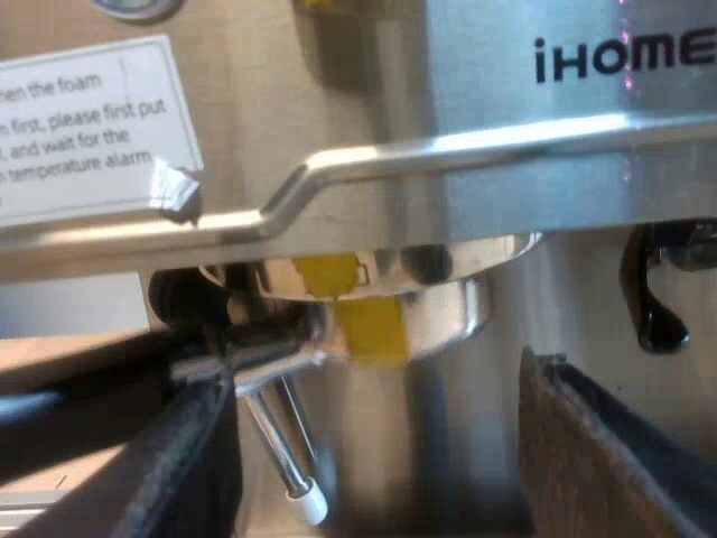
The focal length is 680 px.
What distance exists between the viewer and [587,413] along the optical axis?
95 mm

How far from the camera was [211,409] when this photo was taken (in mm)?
104

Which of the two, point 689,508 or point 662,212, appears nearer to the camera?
point 689,508

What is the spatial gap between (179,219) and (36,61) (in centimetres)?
3.3

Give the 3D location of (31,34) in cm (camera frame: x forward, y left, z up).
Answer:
(10.8, 5.2, 3.9)

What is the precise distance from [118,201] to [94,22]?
28mm

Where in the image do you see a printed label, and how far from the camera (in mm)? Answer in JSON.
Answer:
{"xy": [89, 123], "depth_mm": 113}

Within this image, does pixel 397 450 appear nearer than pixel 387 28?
No

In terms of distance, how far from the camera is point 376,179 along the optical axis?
0.372ft

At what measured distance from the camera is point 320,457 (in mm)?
260

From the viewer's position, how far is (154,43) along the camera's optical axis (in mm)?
107

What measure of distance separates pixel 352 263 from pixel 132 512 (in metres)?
0.07

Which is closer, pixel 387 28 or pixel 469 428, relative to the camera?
pixel 387 28

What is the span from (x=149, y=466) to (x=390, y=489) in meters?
0.19

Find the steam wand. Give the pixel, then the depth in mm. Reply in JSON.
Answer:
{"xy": [276, 443], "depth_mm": 252}

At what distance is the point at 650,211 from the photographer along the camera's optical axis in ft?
0.37

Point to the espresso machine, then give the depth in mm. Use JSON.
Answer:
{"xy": [560, 135], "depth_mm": 107}

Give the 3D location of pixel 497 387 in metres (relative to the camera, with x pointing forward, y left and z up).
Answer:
(0.247, -0.047, -0.038)

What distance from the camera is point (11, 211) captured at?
11.9 centimetres

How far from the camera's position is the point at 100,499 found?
79 mm
